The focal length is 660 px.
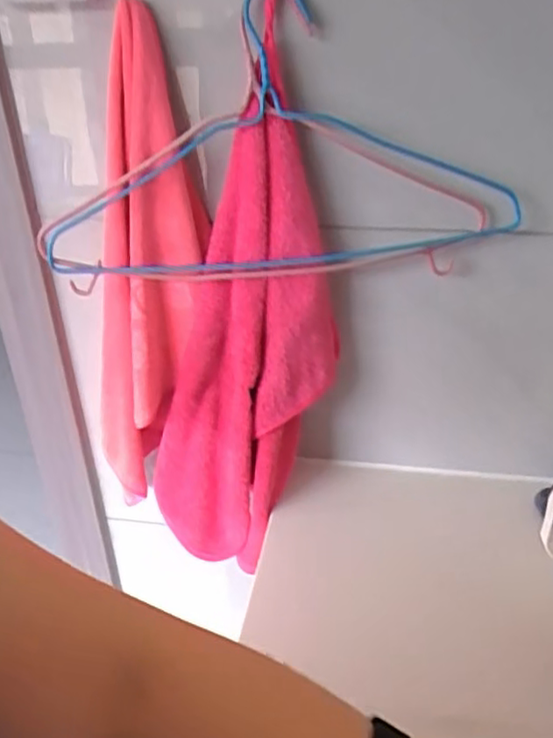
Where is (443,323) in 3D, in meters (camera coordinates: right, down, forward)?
(0.170, -0.046, 0.671)

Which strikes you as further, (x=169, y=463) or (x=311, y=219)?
(x=169, y=463)

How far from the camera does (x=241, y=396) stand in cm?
65.7

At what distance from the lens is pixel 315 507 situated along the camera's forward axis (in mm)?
697

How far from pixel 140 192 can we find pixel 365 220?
0.205m

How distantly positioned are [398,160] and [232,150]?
0.485 feet

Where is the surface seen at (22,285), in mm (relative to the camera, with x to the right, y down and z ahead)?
(-290, -95, 757)

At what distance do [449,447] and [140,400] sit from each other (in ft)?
1.155

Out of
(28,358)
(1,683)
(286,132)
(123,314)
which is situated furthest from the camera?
(28,358)

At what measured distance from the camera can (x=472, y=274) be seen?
62.2 centimetres

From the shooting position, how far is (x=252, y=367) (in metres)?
0.636

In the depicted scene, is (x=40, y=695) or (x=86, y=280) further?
(x=86, y=280)

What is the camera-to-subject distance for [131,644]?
0.974ft

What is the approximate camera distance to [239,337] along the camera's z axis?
25.07 inches

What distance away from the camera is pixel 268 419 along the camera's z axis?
65.9 cm

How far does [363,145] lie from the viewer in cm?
55.3

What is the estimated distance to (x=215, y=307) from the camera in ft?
2.108

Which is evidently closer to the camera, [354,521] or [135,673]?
[135,673]

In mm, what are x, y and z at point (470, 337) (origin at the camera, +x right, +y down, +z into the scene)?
(200, -32, 681)

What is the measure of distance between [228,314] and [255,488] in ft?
0.617

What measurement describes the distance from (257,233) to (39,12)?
0.259 metres

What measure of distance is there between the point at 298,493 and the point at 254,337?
0.196 meters

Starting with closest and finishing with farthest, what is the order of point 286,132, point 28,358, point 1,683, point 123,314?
point 1,683, point 286,132, point 123,314, point 28,358
